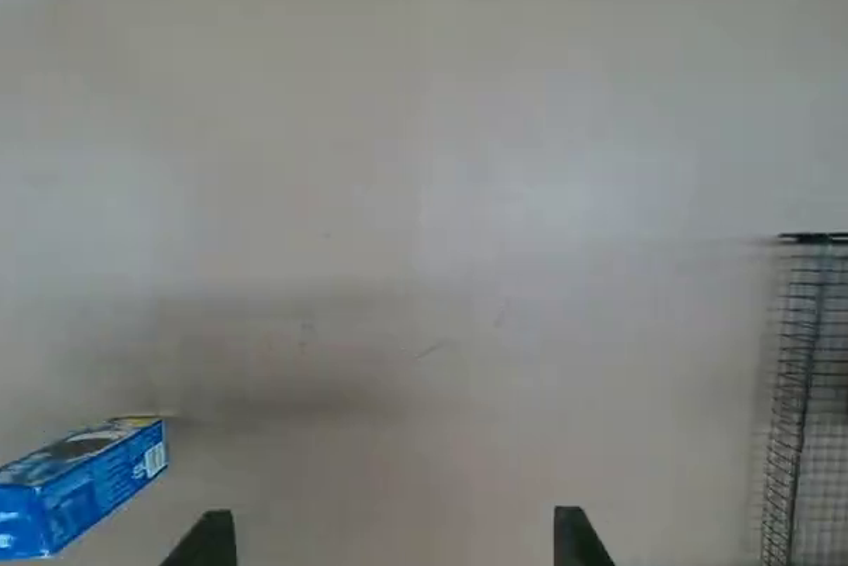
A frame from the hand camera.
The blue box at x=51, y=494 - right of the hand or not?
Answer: No.
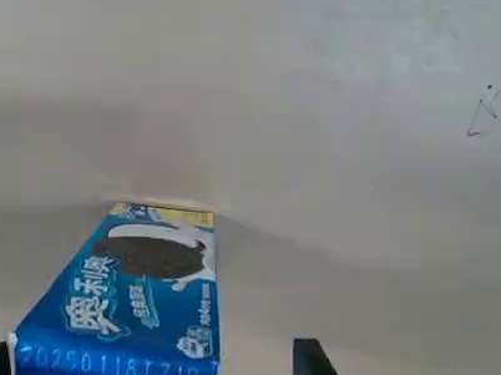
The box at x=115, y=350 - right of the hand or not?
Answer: No.
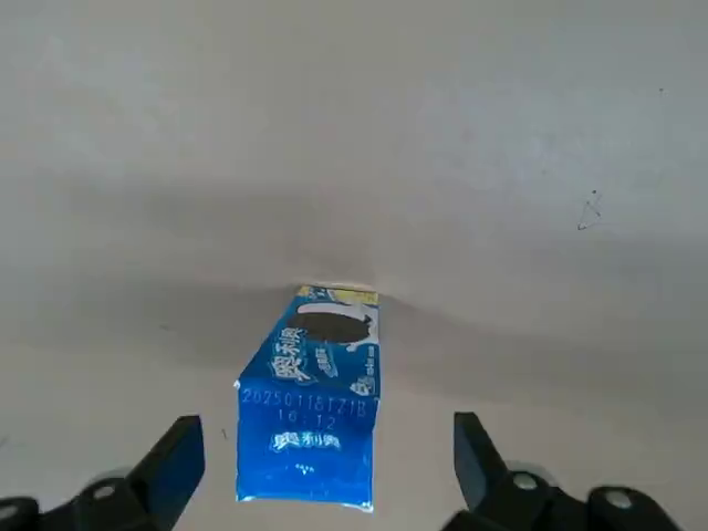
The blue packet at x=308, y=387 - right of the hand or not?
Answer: No.
